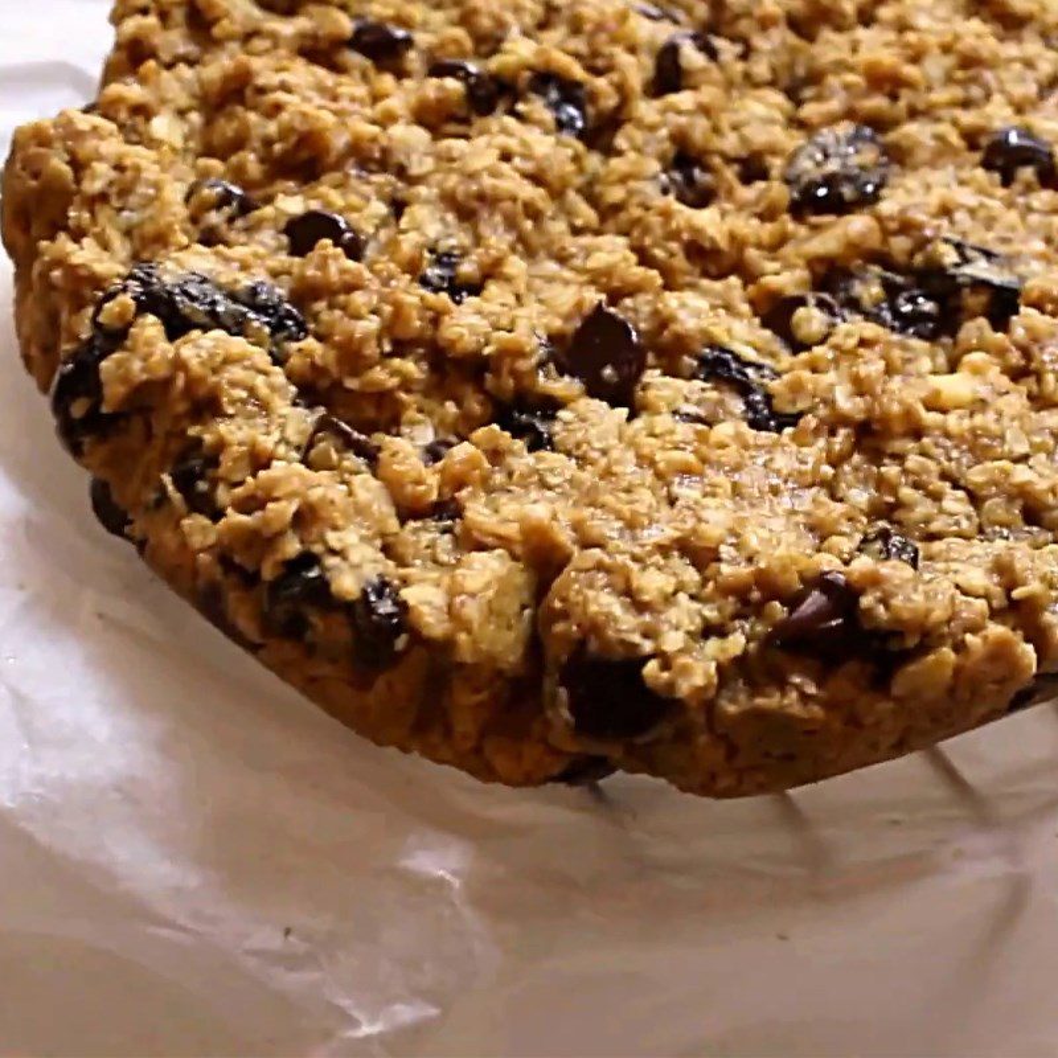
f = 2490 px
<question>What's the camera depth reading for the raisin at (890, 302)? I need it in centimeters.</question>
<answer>It's 24.5 cm away.</answer>
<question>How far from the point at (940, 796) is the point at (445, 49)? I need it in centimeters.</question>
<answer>I'd say 9.3 cm.</answer>
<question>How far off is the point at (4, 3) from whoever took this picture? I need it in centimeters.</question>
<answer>I'd say 30.9 cm.</answer>
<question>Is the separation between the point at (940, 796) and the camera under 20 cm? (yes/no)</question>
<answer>No.</answer>
